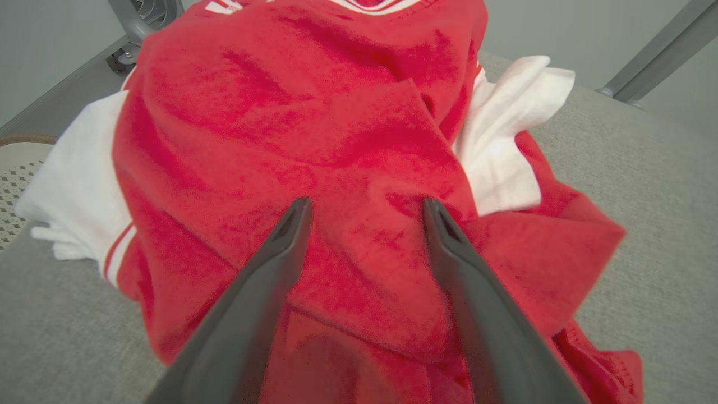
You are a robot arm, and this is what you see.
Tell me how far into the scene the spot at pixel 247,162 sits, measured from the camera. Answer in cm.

Roughly 11.5 cm from the viewpoint.

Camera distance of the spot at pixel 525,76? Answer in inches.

Its depth is about 5.7 in.

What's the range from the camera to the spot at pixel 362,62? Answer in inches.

Approximately 5.5 in.

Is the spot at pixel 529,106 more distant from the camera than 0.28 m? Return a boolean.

False

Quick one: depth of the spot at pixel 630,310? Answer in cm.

About 12.9 cm.

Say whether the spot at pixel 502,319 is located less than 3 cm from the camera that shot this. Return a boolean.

False

